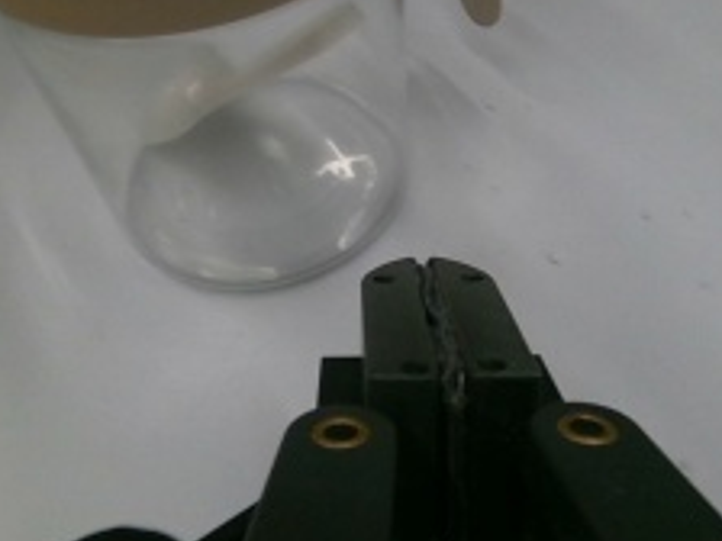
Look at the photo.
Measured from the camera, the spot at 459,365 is 8.0cm away.
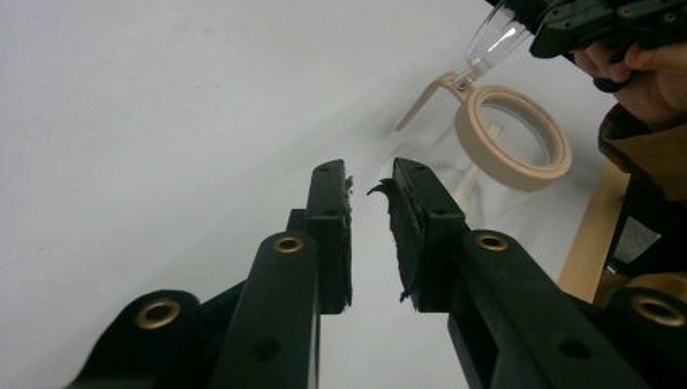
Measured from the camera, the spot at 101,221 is 20.8cm away.
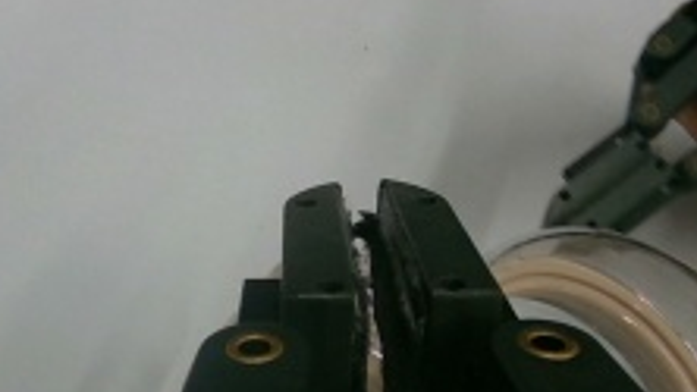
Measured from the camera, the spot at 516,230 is 28.6cm away.
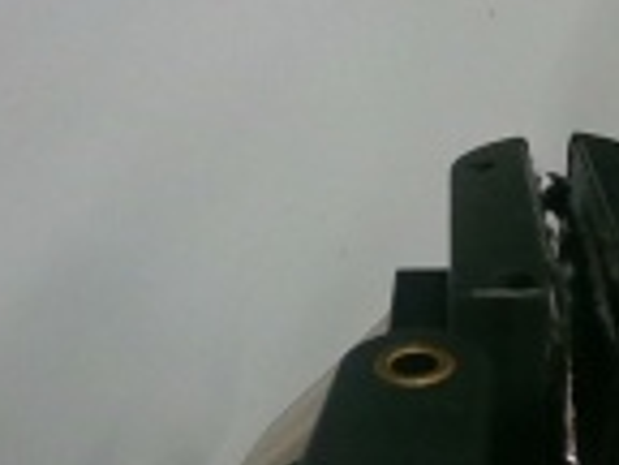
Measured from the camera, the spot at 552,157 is 26.9cm away.
